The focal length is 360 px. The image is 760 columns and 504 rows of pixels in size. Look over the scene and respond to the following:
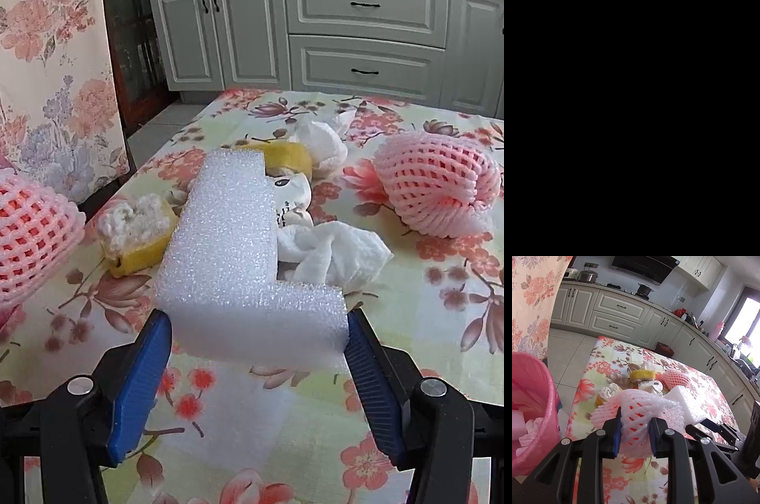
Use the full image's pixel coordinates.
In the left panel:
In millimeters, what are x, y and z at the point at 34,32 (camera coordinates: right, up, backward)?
(-367, 358, -431)

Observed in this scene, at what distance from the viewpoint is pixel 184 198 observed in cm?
32.9

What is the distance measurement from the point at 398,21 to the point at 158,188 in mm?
1447

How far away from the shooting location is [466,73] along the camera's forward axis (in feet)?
4.04

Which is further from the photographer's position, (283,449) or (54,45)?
(54,45)

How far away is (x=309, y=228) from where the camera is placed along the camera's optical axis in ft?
0.71

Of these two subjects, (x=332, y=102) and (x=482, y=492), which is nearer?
(x=482, y=492)

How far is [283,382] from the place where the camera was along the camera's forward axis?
0.20 metres

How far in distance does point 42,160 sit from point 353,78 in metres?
1.43

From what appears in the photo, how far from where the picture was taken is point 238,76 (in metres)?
1.71

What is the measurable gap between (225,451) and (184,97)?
82.44 inches

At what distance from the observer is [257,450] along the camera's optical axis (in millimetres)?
172

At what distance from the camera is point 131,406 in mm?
79

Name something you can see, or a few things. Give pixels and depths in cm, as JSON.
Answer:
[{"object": "white L-shaped foam block", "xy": [230, 251], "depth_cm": 11.9}]

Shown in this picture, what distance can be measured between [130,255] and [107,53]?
554mm

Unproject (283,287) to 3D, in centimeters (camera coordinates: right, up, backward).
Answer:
(1.0, -1.1, -11.0)

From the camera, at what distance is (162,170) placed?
0.36 m

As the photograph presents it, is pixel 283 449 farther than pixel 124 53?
No
